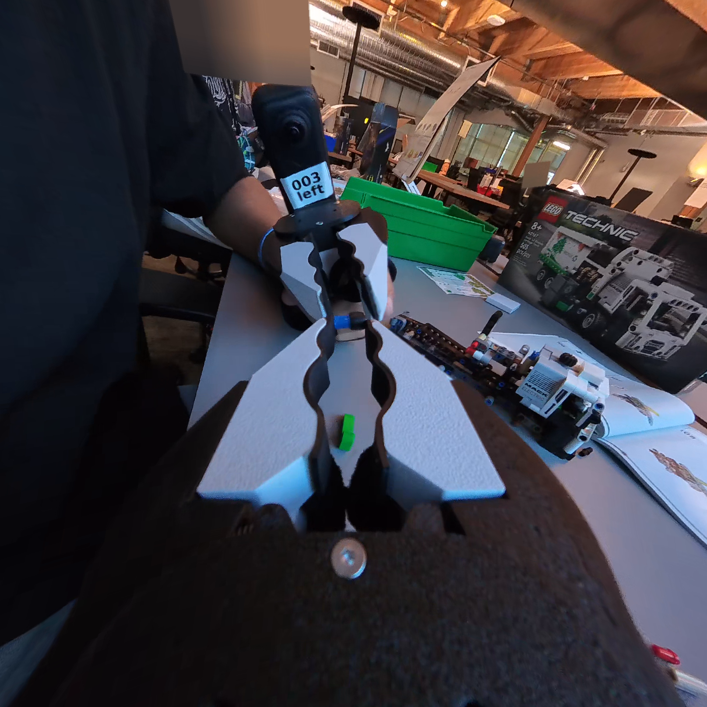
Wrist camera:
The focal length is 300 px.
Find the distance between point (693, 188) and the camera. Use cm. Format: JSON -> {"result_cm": 494.9}
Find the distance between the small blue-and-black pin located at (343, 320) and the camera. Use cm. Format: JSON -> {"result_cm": 14.5}
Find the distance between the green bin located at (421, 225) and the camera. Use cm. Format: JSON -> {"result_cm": 57.5}
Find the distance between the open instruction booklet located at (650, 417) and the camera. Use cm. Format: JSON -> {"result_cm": 31.7}
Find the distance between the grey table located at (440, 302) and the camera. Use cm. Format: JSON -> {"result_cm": 48.0}
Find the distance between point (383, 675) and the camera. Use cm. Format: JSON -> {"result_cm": 3.8}
